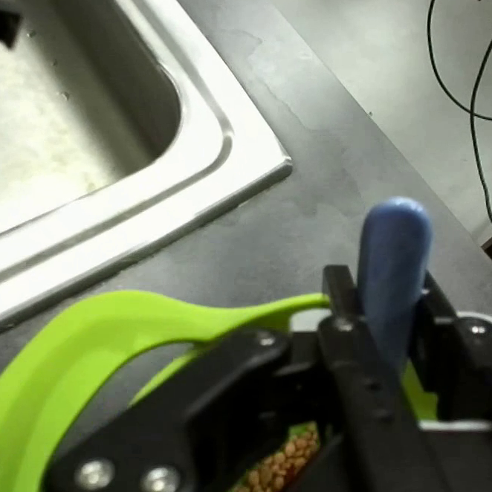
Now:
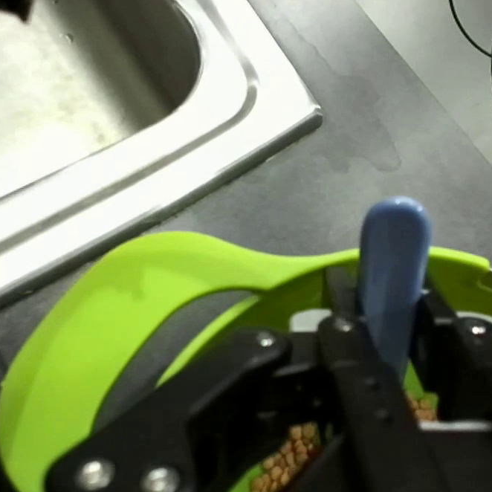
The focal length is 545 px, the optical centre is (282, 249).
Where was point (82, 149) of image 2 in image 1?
[70, 196]
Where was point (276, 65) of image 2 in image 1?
[250, 119]
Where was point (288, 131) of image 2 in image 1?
[260, 179]
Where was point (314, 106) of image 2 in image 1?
[285, 157]
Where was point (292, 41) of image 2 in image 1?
[265, 99]
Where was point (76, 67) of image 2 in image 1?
[70, 122]
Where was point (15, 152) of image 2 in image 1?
[9, 200]
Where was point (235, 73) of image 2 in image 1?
[212, 126]
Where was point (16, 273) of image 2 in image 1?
[0, 307]
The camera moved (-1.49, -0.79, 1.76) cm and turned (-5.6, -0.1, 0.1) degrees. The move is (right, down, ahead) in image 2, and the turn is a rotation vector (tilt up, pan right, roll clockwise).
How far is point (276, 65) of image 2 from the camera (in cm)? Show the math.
Match in image 1: (250, 119)
Lens distortion: small
Without the rotation = (250, 119) rotated by (5.6, 0.1, -0.1) degrees = (250, 61)
Parallax in x = 250 - 276 = -26 px
Pixels from centre = 250 - 282 = -32 px
Depth = (focal length * move right - pixels from centre * move ahead) / parallax = (545 * (-1.49) - (-32) * 1.76) / (-26) = (-812.05 - (-56.32)) / (-26) = -755.73 / (-26) = 29.1 cm
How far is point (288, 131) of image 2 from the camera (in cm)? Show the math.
Match in image 1: (260, 179)
Lens distortion: small
Without the rotation = (260, 179) rotated by (5.6, 0.1, -0.1) degrees = (260, 124)
Parallax in x = 260 - 288 = -28 px
Pixels from centre = 260 - 282 = -22 px
Depth = (focal length * move right - pixels from centre * move ahead) / parallax = (545 * (-1.49) - (-22) * 1.76) / (-28) = (-812.05 - (-38.72)) / (-28) = -773.33 / (-28) = 27.6 cm
